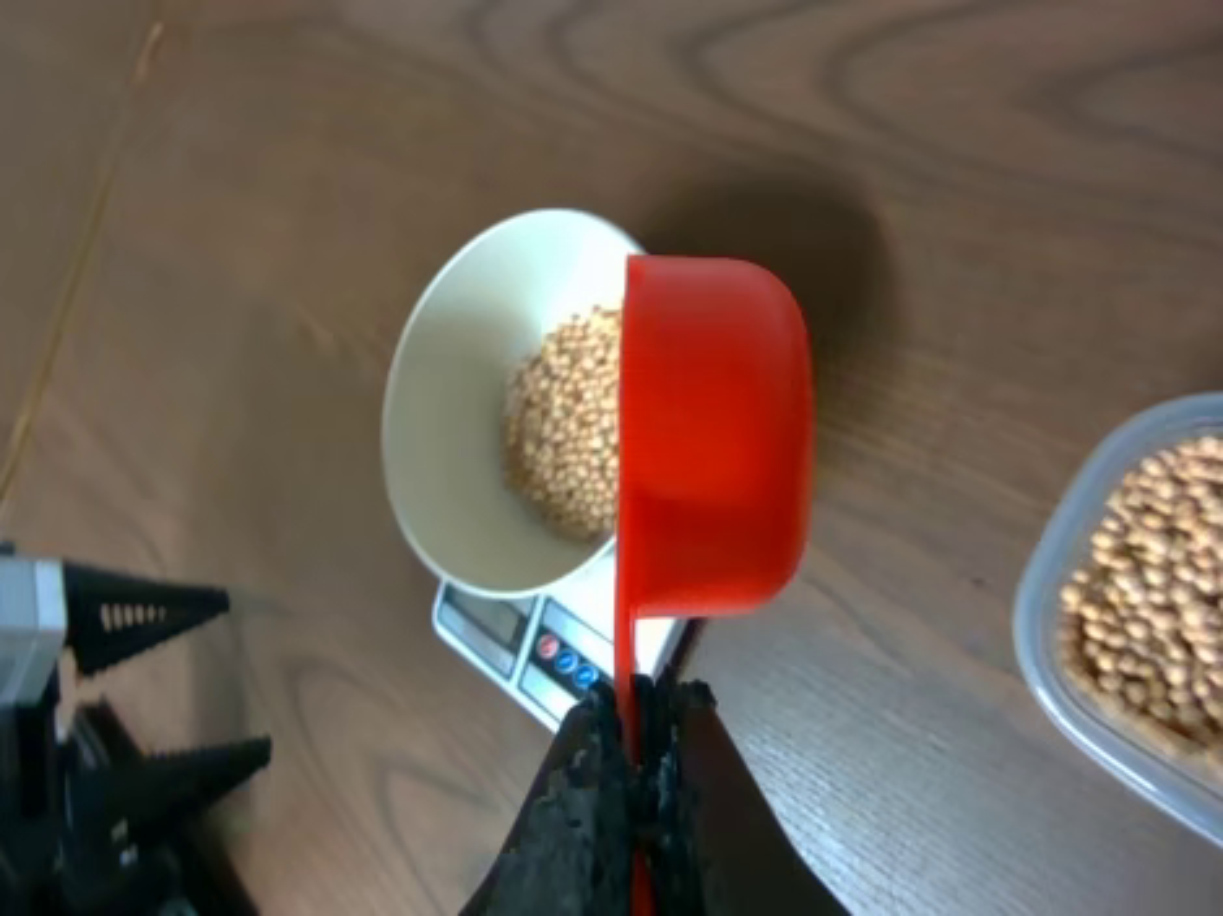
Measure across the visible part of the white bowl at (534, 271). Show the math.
True size ≈ 16.8 cm
Edge pixels: (484, 595), (524, 215)
Size in the image = √((524 - 484)² + (595 - 215)²) = 382 px
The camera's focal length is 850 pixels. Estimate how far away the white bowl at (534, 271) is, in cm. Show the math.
Depth = focal length × true size / size in the image = 850 × 16.8 / 382 = 37.4 cm
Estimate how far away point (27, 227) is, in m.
0.869
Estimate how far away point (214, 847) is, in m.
0.620
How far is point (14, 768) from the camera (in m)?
0.326
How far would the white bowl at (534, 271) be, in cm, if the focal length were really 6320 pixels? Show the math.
Depth = focal length × true size / size in the image = 6320 × 16.8 / 382 = 277.9 cm
